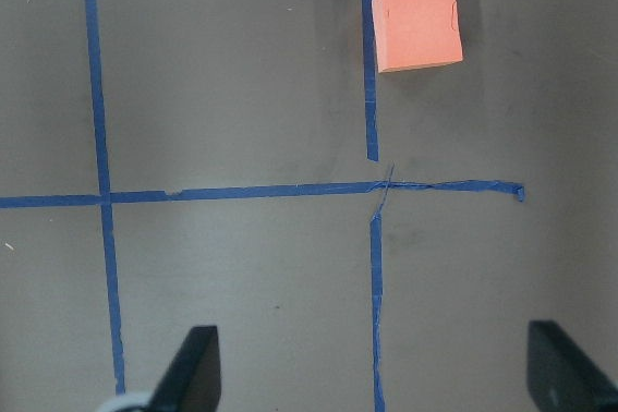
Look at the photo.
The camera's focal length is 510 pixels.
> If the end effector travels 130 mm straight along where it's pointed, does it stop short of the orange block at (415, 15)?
yes
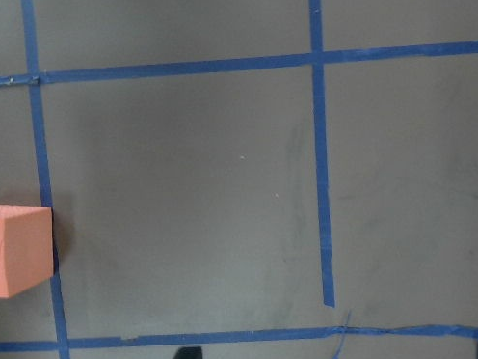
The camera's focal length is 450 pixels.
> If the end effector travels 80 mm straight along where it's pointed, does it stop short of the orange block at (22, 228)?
yes
